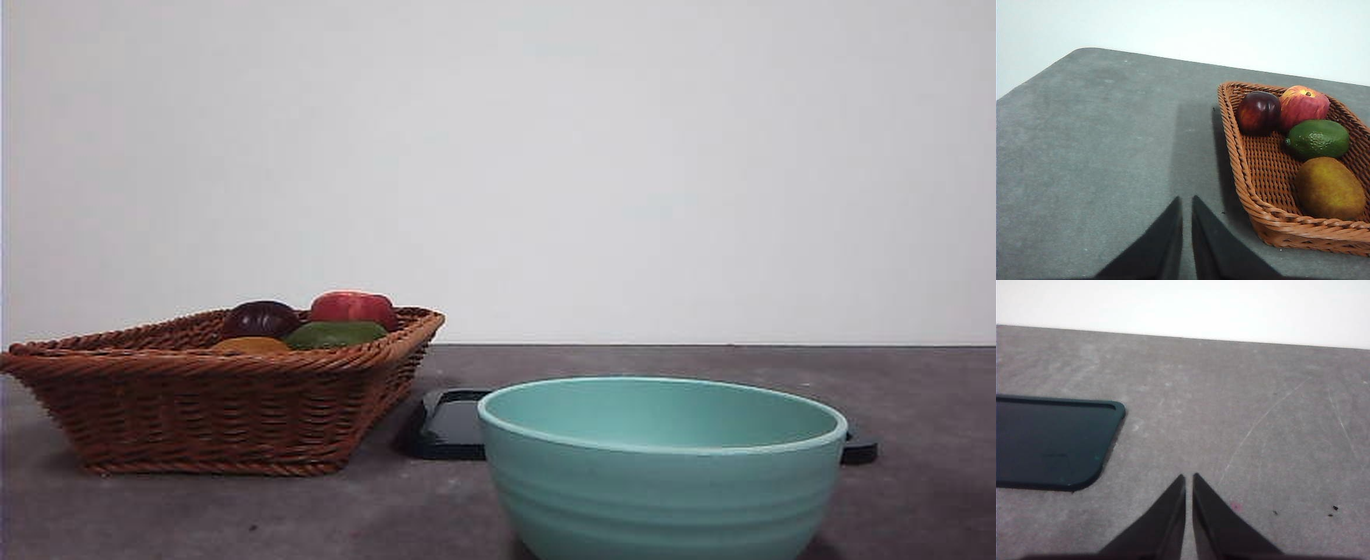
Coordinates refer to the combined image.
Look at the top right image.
<question>Is pixel <1090, 247> or is the green fruit at <1317, 138> the farther one from the camera?</question>
<answer>green fruit at <1317, 138></answer>
<question>Is the red fruit at <1304, 106> in excess of 80cm from the lens? True or false?</question>
<answer>False</answer>
<question>Estimate depth: the golden oval fruit at <1330, 188>. Answer in centimeters.</question>
<answer>25.1</answer>
<question>Can you tell how far the basket at <1241, 169> is from the camera (centimeters)?</question>
<answer>24.1</answer>
<question>Which is farther from the spot the photo was taken from, pixel <1195, 133> or pixel <1047, 217>?</question>
<answer>pixel <1195, 133></answer>
